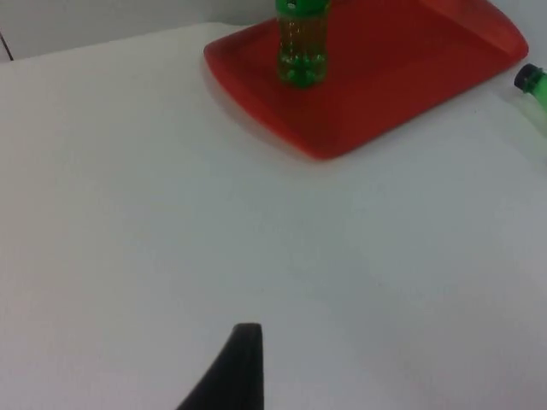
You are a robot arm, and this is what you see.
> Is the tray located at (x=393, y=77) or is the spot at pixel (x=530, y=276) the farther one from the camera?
tray located at (x=393, y=77)
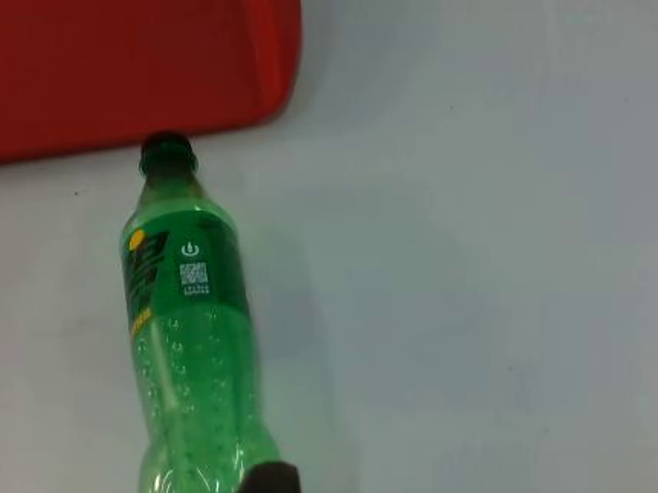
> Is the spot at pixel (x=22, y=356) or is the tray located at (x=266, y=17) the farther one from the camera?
tray located at (x=266, y=17)
